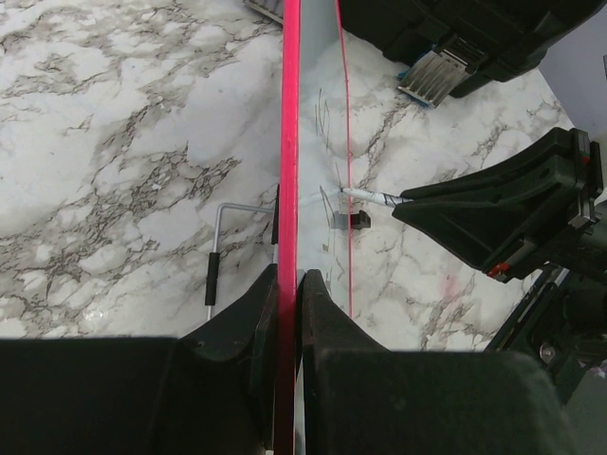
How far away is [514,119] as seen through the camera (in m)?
0.591

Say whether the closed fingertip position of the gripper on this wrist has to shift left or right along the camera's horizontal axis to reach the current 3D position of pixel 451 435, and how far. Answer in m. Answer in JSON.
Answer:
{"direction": "right", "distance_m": 0.018}

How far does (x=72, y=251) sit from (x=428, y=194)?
311 millimetres

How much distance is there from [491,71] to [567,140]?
263 millimetres

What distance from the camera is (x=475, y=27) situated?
1.336 feet

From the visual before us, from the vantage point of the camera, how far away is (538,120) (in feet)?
2.012

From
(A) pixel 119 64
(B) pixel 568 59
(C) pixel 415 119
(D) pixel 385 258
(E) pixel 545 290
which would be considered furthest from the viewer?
(B) pixel 568 59

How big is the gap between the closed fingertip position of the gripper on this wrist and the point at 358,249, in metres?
0.299

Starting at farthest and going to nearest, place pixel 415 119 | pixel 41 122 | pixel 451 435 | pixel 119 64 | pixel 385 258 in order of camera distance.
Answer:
pixel 415 119
pixel 385 258
pixel 119 64
pixel 41 122
pixel 451 435

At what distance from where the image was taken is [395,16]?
0.433m

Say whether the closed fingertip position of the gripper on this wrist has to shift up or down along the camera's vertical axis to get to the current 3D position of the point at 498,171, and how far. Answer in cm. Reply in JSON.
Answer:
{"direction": "up", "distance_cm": 6.2}

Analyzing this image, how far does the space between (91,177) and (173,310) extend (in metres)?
0.146

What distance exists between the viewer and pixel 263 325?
0.088 metres

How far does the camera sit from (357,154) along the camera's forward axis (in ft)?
1.521

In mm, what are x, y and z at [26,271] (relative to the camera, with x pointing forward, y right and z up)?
(313, -239, -34)

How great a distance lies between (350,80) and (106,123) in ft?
0.965

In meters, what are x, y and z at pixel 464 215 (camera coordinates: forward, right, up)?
(0.270, 0.116, 0.012)

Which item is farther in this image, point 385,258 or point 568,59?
point 568,59

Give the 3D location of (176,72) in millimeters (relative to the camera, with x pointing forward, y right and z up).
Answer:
(393, -137, 170)

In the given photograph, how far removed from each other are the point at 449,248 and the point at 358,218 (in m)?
0.142

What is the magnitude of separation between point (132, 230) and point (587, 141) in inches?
14.52

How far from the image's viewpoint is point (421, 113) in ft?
1.696

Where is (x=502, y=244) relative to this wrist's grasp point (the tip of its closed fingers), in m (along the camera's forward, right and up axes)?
(0.113, 0.146, 0.010)

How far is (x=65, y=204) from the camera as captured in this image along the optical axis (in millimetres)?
333

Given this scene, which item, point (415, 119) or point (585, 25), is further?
point (585, 25)

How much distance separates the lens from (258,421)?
3.34 inches

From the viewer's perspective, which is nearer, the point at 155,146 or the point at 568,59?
the point at 155,146
